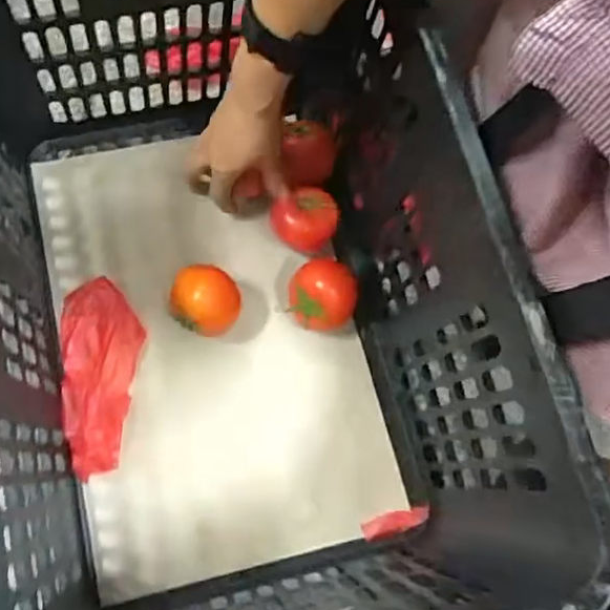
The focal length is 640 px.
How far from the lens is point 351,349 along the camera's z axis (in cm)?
64.6

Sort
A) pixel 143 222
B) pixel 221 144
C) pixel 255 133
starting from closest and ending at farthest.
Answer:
pixel 255 133 < pixel 221 144 < pixel 143 222

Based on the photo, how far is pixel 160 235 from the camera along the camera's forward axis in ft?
2.07

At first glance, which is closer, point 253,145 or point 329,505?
point 253,145

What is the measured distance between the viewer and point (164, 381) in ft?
2.00

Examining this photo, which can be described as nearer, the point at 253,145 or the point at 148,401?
the point at 253,145

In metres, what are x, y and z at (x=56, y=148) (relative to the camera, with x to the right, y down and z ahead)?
(-0.265, -0.167, 0.638)

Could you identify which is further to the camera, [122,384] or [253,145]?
[122,384]

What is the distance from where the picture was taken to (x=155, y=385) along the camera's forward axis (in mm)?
608

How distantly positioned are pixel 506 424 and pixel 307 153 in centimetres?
31.8

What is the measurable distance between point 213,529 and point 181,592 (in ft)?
0.20

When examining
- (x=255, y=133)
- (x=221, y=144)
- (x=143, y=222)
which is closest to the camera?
(x=255, y=133)

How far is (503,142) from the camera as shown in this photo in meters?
0.50

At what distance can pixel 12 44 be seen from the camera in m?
0.58

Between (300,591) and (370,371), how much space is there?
222 millimetres

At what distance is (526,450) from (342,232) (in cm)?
33.9

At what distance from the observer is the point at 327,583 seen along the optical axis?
1.681ft

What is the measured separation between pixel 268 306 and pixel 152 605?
11.15 inches

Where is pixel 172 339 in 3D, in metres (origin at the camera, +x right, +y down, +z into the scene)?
(-0.134, 0.031, 0.617)

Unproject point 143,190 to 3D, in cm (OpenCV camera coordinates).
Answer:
(-17.0, -12.0, 63.7)

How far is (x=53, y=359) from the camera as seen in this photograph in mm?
563

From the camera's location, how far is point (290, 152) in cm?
62.3

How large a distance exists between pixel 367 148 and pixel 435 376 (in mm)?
216
